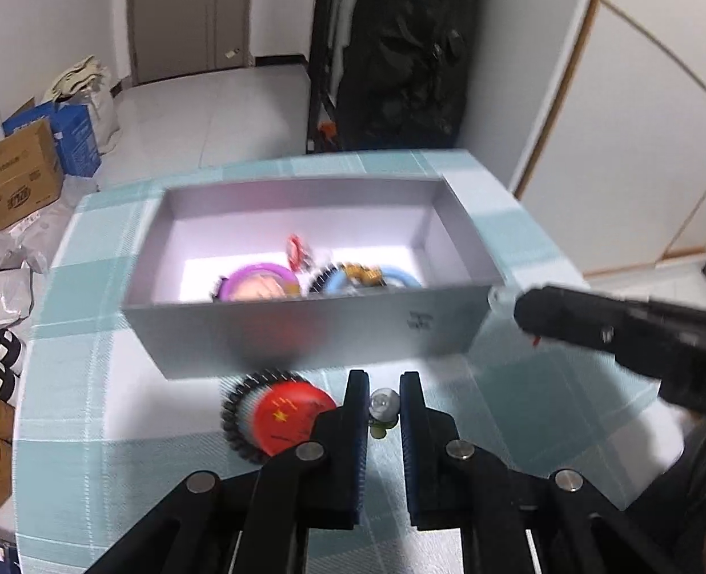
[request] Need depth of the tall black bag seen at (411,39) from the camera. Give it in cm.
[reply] Roughly 38.5 centimetres.
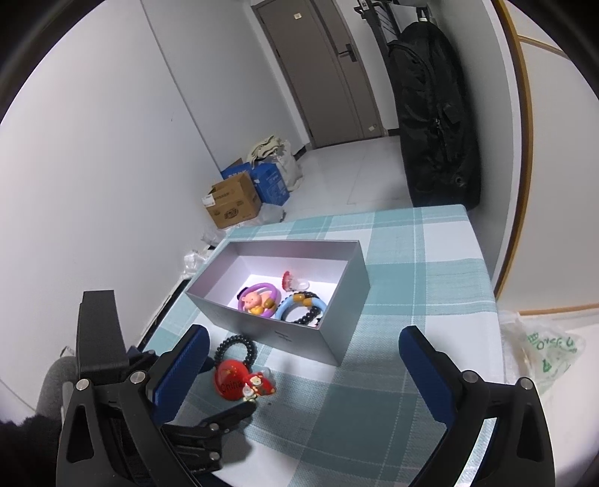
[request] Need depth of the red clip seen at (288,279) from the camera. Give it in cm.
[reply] Roughly 27.1 centimetres.
